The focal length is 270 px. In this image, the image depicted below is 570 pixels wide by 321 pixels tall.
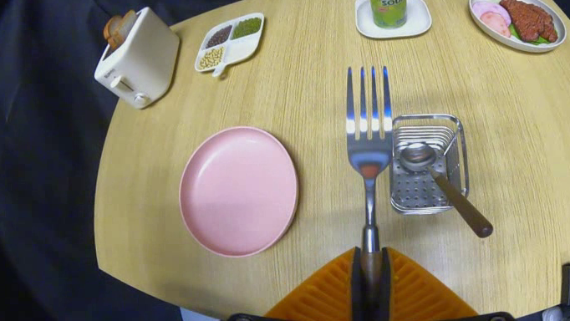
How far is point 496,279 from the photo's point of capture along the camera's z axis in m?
0.222

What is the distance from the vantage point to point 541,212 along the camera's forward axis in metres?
0.216

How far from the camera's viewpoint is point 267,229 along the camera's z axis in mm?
360

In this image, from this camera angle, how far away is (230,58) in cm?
50.4

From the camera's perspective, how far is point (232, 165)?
0.416 m

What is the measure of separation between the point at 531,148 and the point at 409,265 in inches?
11.51

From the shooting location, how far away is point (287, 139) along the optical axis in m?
0.402

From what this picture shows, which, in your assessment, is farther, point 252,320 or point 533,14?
point 533,14

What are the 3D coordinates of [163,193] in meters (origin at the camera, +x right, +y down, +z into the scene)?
(-0.231, 0.071, 0.472)

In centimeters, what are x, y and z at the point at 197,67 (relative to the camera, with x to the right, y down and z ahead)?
(-19.8, -21.4, 53.2)

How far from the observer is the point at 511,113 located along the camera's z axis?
266mm

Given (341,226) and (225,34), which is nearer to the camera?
(341,226)

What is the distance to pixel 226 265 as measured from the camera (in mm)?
386

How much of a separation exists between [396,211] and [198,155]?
303 millimetres

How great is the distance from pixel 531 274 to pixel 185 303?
52.5 centimetres

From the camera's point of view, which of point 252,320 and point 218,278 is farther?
point 218,278

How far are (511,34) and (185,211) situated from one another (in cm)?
62.3
